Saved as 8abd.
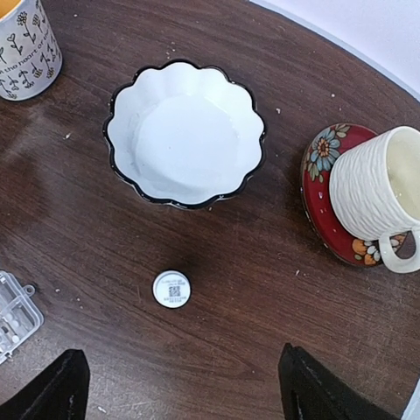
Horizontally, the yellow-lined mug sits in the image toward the left.
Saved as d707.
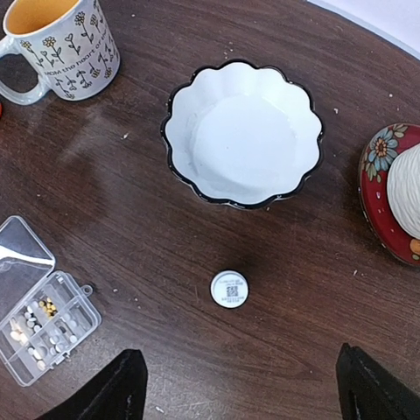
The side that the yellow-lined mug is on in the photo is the left.
